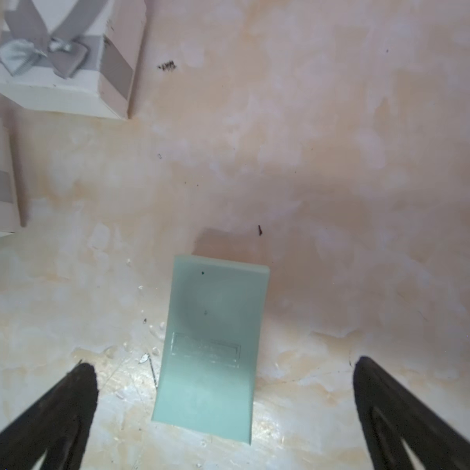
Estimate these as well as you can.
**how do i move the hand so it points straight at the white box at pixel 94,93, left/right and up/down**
Left 7.3 cm / up 8.4 cm

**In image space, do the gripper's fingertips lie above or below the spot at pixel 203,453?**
Above

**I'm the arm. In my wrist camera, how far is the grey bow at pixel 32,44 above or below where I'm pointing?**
Up 10.7 cm

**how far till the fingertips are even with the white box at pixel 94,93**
About 9.7 cm

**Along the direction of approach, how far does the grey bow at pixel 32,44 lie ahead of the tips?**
About 11.5 cm

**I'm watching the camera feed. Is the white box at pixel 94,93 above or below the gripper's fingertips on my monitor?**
Above

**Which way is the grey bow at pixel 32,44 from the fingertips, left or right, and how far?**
Left 11.2 cm

